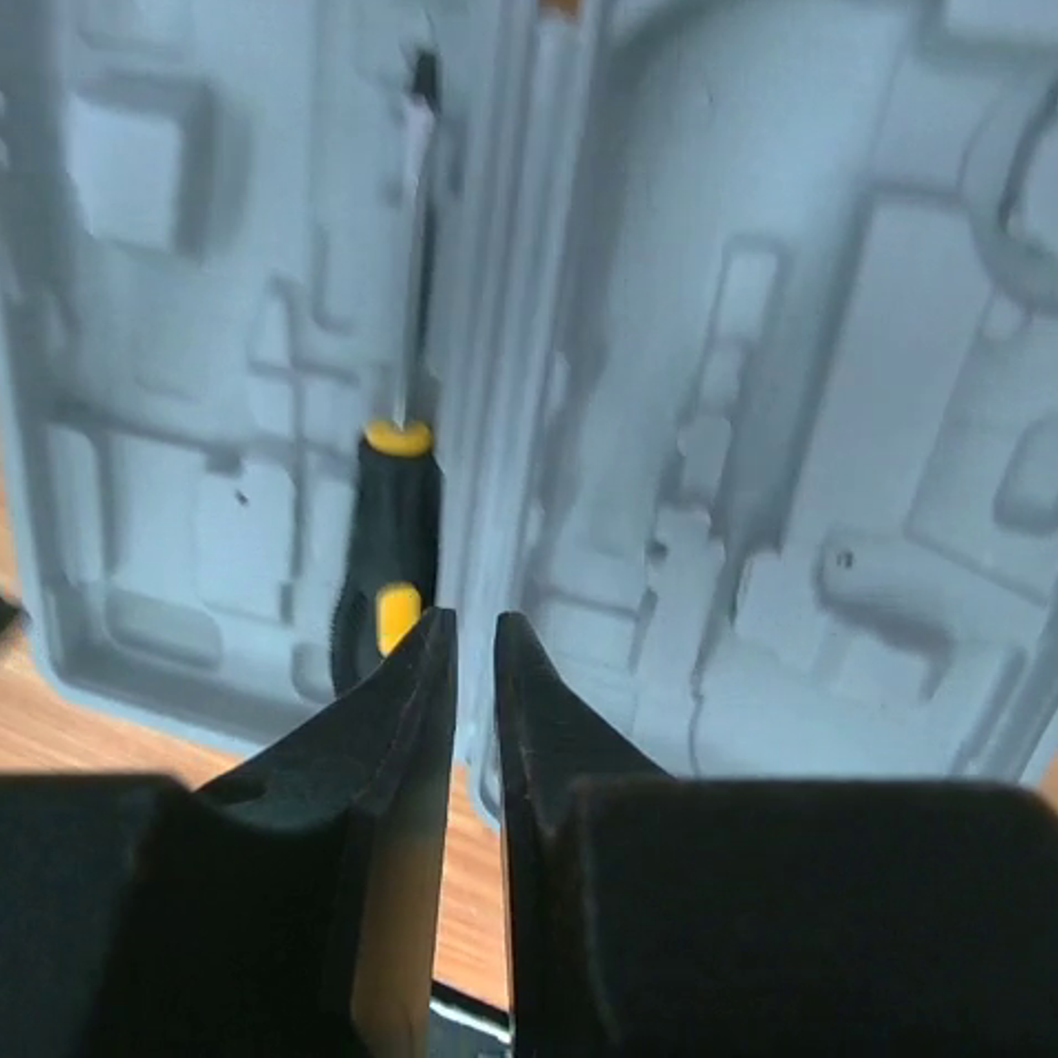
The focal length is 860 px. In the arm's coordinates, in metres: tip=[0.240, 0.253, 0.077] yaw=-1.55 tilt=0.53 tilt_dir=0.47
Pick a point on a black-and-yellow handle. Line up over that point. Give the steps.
Black-and-yellow handle: at (392, 558)
Where the gripper would land: (536, 526)
Offset right in the image ≈ -0.030 m
Offset up in the image ≈ -0.008 m
Image right, in the arm's axes = (cos(yaw), sin(yaw)) = (cos(-1.55), sin(-1.55)) = (0.021, -1.000)
Image up, in the arm's axes = (-sin(yaw), cos(yaw)) = (1.000, 0.021)
Move = offset right × image right + offset up × image up = -0.030 × (0.021, -1.000) + (-0.008) × (1.000, 0.021) = (-0.009, 0.030) m
Goal = tip + move = (0.240, 0.253) + (-0.009, 0.030) = (0.231, 0.283) m
Length of the move = √((-0.009)² + 0.030²) = 0.031 m
Lined up to begin with (within 0.02 m)? 0.031 ≥ 0.02, so no
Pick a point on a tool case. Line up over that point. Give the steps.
Tool case: at (824, 366)
Where the gripper would land: (536, 526)
Offset right in the image ≈ 0.058 m
Offset up in the image ≈ 0.037 m
Image right, in the arm's axes = (cos(yaw), sin(yaw)) = (cos(-1.55), sin(-1.55)) = (0.021, -1.000)
Image up, in the arm's axes = (-sin(yaw), cos(yaw)) = (1.000, 0.021)
Move = offset right × image right + offset up × image up = 0.058 × (0.021, -1.000) + 0.037 × (1.000, 0.021) = (0.038, -0.057) m
Goal = tip + move = (0.240, 0.253) + (0.038, -0.057) = (0.278, 0.196) m
Length of the move = √(0.038² + (-0.057)²) = 0.069 m
Lined up to begin with (within 0.02 m)? 0.069 ≥ 0.02, so no
